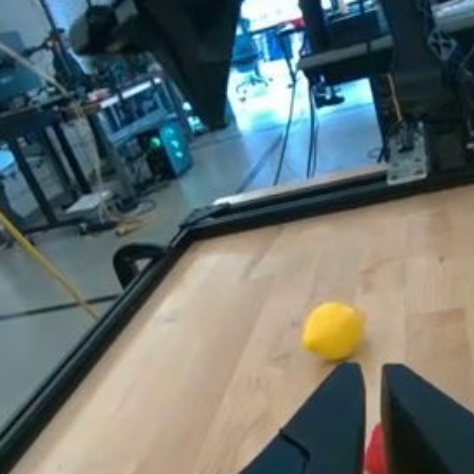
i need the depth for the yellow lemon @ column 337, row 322 about 16.2 inches
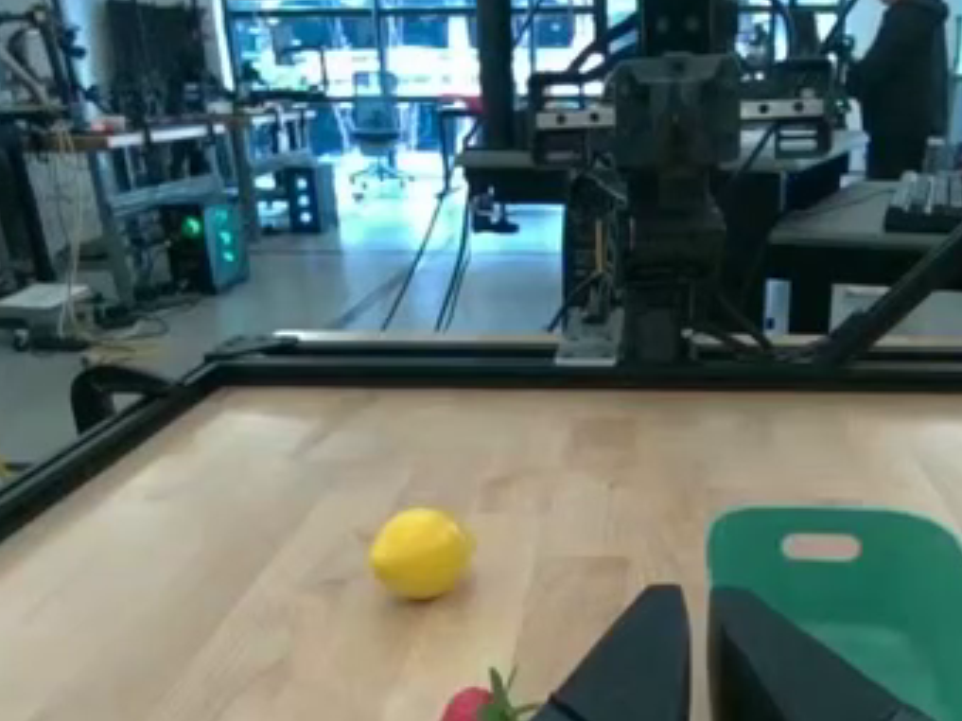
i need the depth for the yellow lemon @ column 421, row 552 about 16.7 inches
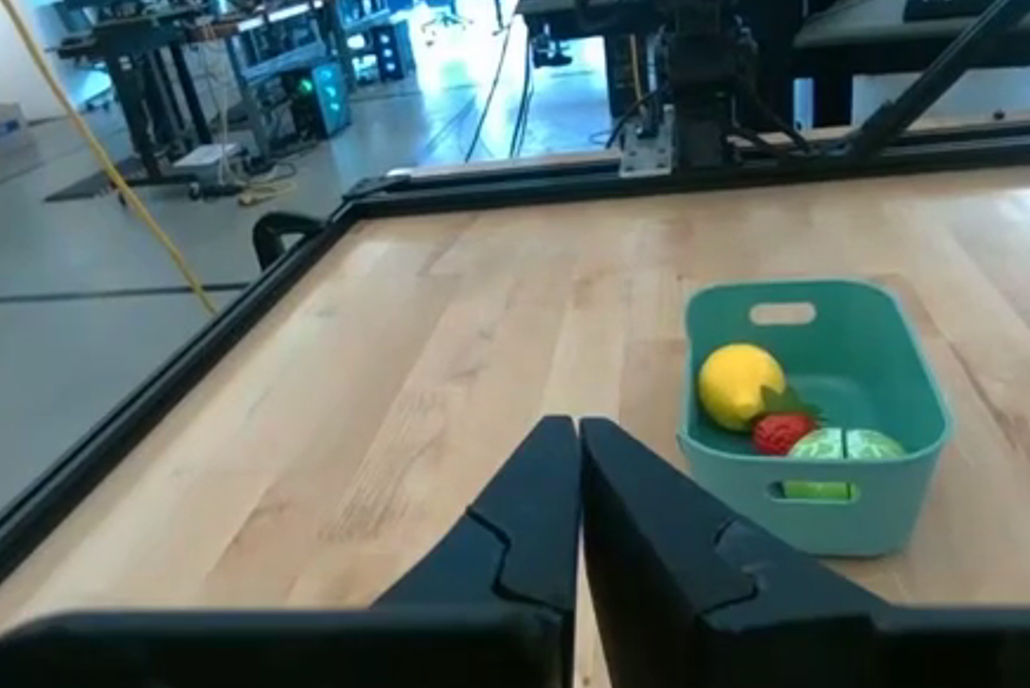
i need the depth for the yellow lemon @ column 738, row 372 about 14.6 inches
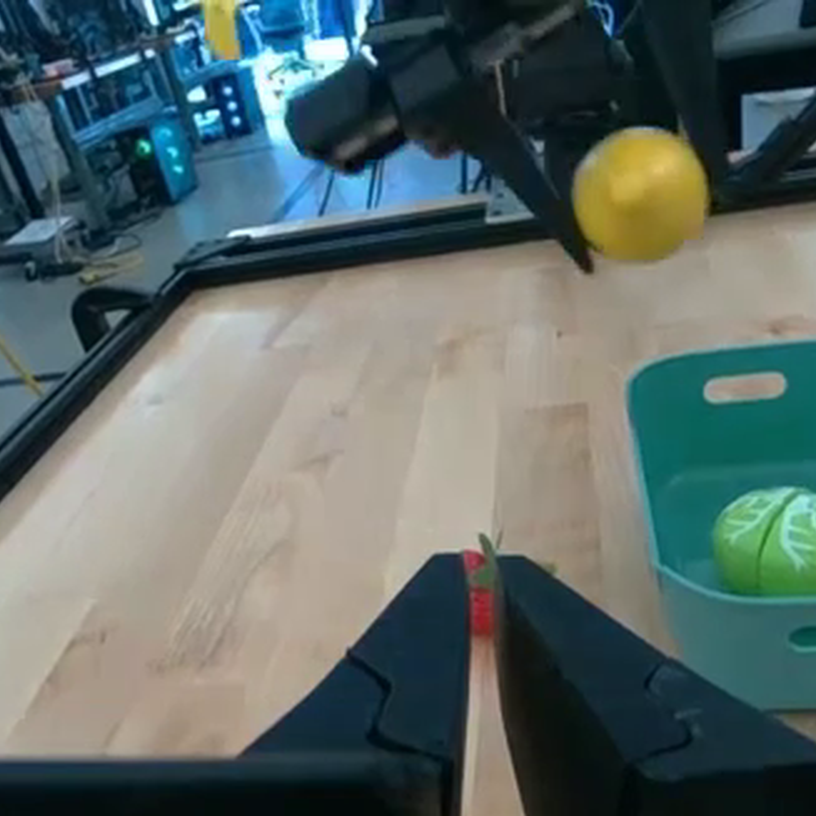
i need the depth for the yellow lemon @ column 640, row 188 about 9.4 inches
